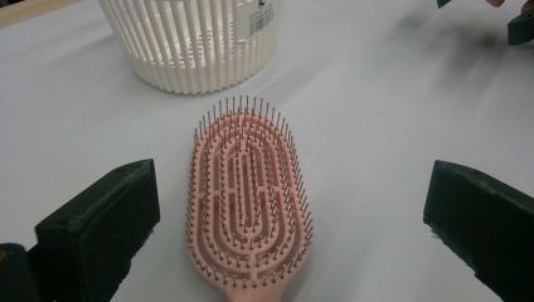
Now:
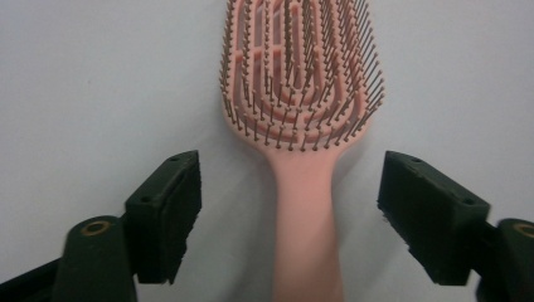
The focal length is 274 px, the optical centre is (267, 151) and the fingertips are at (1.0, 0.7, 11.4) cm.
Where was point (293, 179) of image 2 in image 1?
out of view
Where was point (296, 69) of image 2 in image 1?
[247, 209]
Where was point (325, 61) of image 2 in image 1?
[270, 199]
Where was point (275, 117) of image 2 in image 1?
[231, 256]
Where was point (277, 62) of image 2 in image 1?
[232, 204]
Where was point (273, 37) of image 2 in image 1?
[228, 181]
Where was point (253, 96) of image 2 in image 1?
[213, 236]
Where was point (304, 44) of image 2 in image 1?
[252, 187]
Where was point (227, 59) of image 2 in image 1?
[191, 202]
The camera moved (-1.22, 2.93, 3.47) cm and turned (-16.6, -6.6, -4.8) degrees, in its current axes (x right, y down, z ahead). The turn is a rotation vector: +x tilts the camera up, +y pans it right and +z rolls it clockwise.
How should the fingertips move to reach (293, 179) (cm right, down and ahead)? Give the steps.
Same point in image 1: out of view, so can't triangulate
Estimated depth ≈ 10.5 cm
Right of the camera = (x − centre x) × depth / focal length = (293 − 267) × 10.5 / 274 = 1.0 cm
Down from the camera = (y − centre y) × depth / focal length = (179 − 151) × 10.5 / 274 = 1.1 cm
From the fingertips = (right, down, depth) − fingertips = (1.0, 1.1, 10.5) − (1.0, 0.7, 11.4) = (0.0, 0.4, -0.9) cm
Would closing now pinch that exact spot? yes
